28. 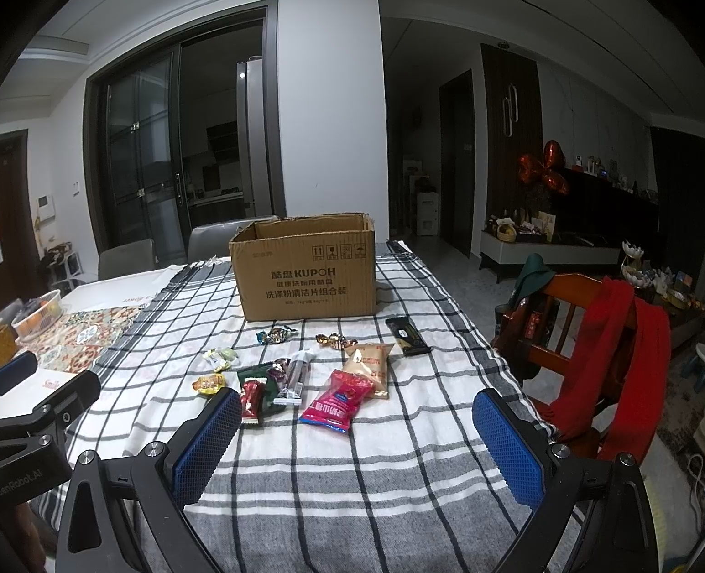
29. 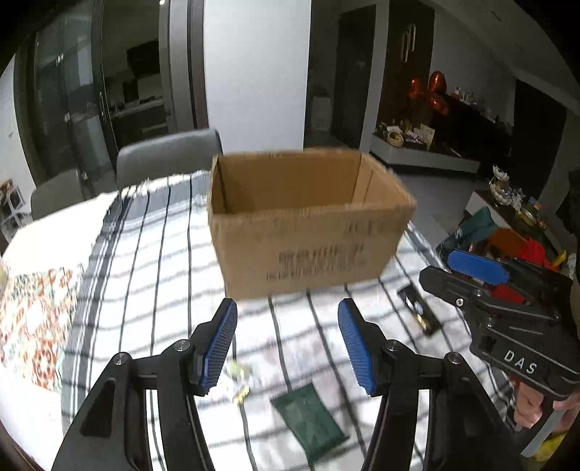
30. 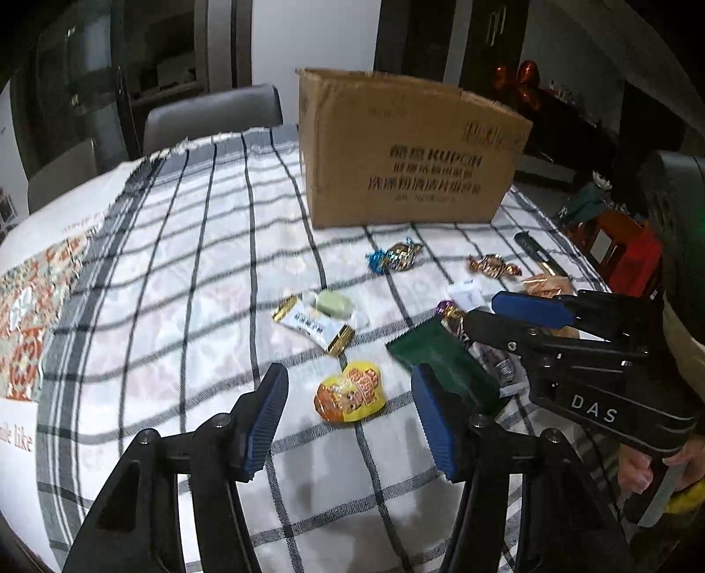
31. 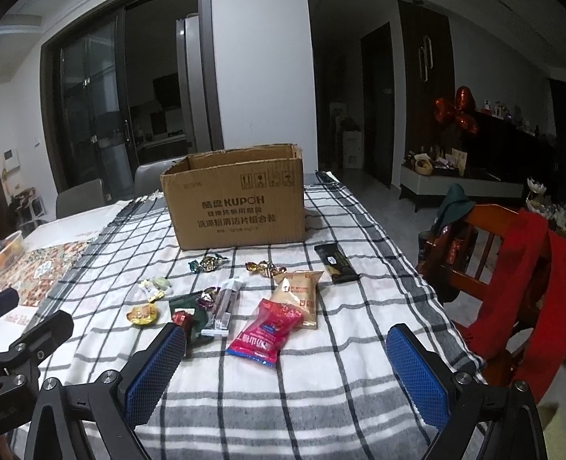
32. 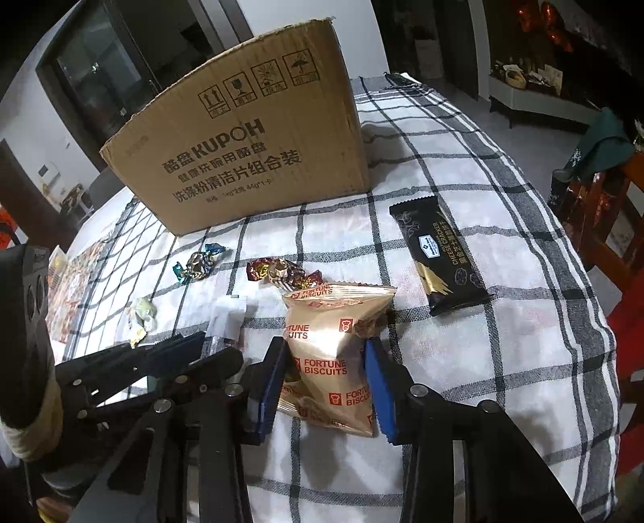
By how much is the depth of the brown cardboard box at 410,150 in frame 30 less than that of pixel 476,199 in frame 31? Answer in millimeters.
1965 mm
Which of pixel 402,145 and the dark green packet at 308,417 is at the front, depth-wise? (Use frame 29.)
The dark green packet at 308,417
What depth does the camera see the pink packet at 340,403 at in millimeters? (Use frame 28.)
279 mm
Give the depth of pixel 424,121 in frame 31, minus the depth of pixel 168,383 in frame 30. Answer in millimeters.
1936 mm
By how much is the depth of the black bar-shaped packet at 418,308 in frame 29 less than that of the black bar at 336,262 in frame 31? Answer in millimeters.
74 mm
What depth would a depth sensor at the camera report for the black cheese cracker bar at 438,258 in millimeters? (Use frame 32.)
144 mm
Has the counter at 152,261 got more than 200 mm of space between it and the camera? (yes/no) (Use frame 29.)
Yes
